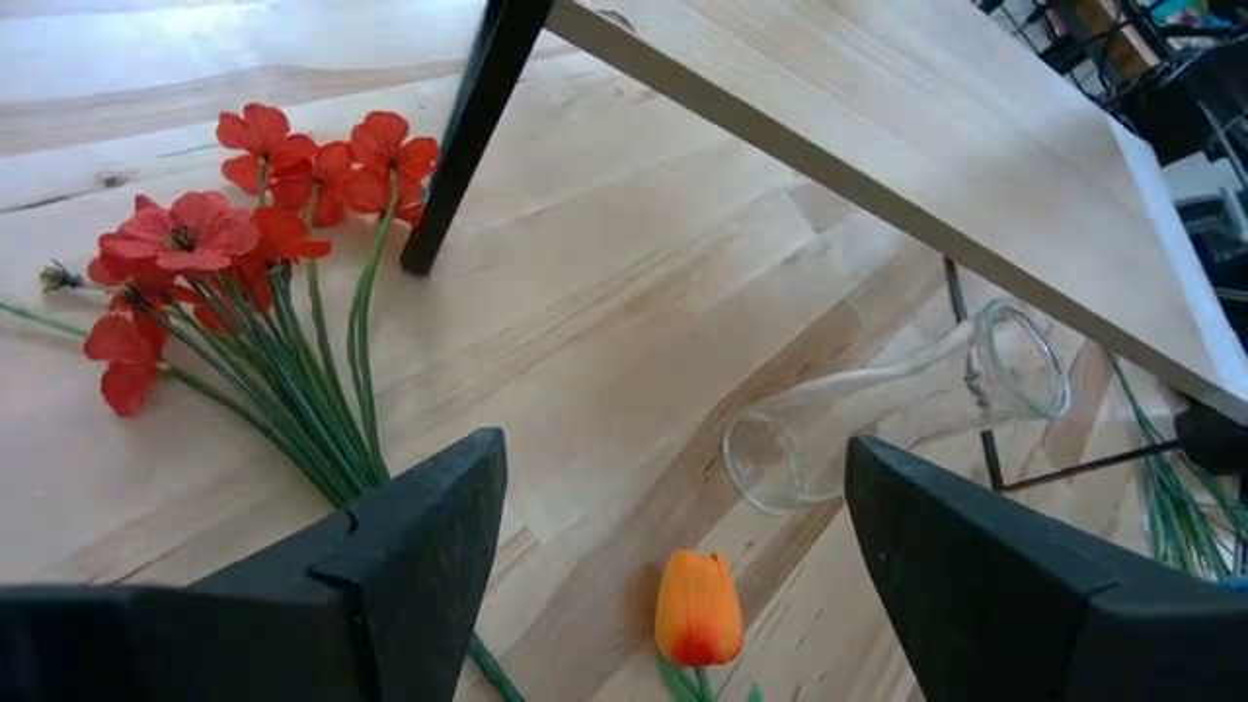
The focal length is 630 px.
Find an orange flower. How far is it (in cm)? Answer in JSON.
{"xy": [254, 133], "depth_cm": 24.7}
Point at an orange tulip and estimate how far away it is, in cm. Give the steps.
Pixel: (699, 630)
Edge pixels: (658, 608), (740, 608)
Apparent span = 740 - 658 = 82 px
Real span ≈ 3.3 cm
Depth = focal length * real span / apparent span = 630 * 3.3 / 82 = 25.4 cm
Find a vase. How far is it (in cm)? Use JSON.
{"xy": [981, 379], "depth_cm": 23.8}
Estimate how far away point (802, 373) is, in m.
0.38
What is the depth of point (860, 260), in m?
0.46
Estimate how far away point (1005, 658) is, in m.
0.07
